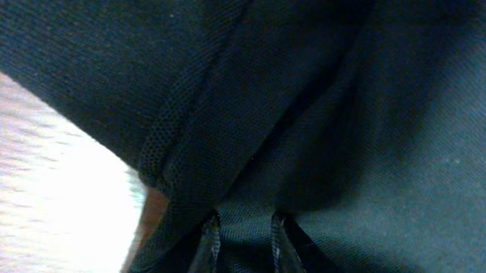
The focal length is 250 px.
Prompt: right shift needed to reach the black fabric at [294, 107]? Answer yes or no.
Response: yes

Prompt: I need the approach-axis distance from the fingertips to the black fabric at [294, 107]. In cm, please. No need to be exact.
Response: 1cm

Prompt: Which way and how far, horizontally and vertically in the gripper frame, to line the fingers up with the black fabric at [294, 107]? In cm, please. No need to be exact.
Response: 2cm to the right, 4cm up

